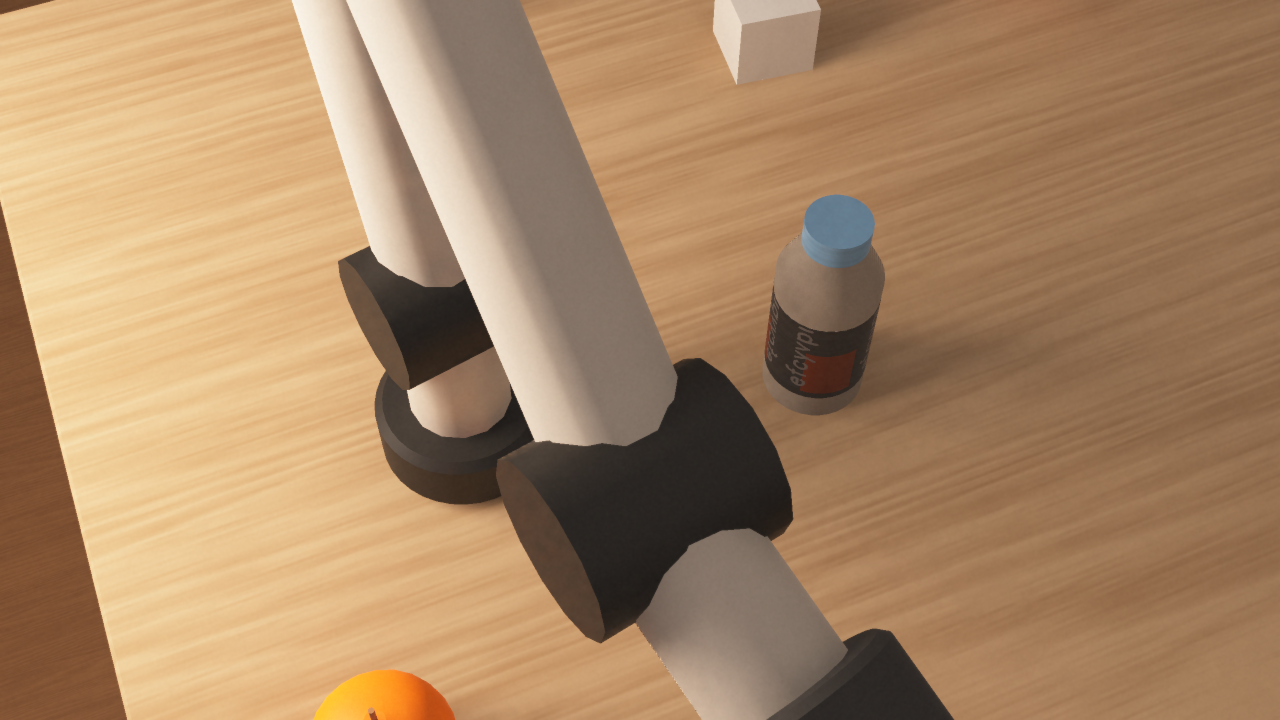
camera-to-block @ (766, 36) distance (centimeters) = 83.1
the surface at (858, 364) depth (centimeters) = 70.8
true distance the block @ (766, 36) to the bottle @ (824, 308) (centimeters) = 22.7
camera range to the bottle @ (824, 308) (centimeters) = 66.4
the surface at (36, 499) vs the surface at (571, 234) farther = surface at (36, 499)
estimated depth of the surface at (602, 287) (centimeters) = 42.7
